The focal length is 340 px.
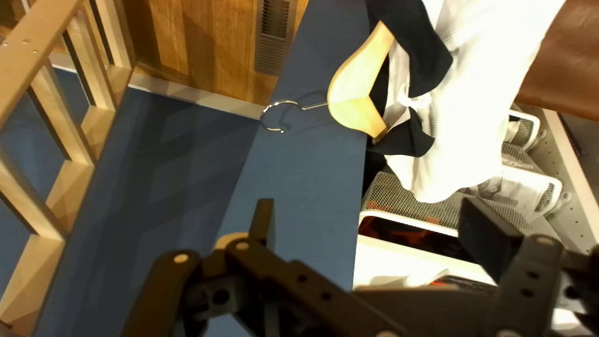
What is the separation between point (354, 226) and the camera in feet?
1.104

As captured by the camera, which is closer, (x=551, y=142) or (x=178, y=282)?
(x=178, y=282)

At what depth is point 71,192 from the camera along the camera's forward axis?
1035 mm

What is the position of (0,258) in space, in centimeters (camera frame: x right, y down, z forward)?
(-81.6, 24.0, 93.3)

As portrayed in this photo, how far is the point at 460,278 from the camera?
0.549 m

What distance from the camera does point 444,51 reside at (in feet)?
1.018

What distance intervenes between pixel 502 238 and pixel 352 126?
27.7 centimetres

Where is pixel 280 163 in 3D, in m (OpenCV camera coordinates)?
(-0.023, -0.007, 0.365)

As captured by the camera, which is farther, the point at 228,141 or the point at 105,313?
the point at 228,141

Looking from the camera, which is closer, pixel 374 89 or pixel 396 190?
pixel 374 89

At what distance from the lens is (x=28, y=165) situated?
1109mm

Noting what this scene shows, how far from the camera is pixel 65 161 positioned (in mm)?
1090

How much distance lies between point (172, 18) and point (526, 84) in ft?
3.700

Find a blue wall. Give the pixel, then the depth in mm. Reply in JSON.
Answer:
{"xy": [290, 186], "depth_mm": 351}

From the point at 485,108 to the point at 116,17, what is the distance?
1.272 meters

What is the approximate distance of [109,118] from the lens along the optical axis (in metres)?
1.241

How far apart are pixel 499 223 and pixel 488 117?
0.989 ft

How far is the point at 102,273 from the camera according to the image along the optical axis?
97.8cm
